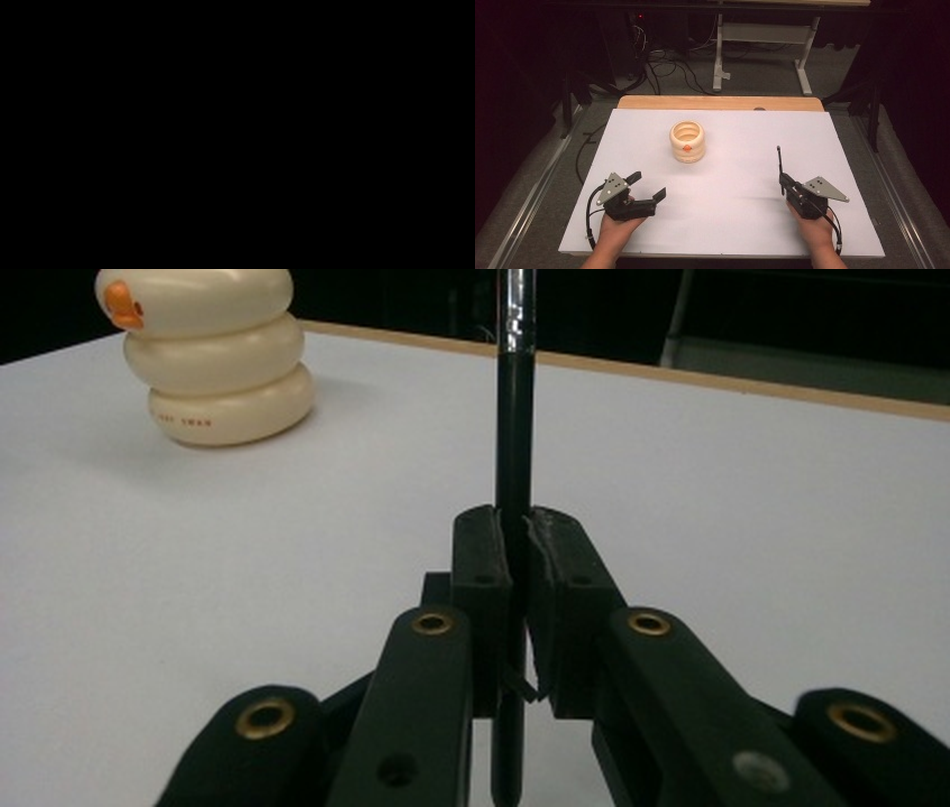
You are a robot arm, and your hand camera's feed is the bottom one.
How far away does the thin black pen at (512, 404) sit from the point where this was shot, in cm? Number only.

8.7

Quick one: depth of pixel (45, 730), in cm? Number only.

15.1

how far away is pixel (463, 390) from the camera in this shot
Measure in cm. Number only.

36.3

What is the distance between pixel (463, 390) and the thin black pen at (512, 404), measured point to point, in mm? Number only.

290

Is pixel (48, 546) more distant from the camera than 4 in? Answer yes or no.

yes

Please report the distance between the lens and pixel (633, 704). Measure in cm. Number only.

6.1

